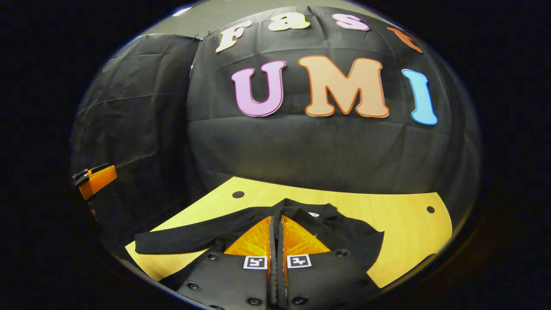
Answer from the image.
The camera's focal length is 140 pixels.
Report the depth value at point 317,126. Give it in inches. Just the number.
21.6

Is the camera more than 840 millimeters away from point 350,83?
No.

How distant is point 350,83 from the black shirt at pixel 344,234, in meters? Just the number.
0.612

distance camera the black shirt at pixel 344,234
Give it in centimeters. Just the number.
32.5

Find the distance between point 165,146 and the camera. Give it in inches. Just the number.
29.3

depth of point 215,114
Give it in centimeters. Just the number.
74.4

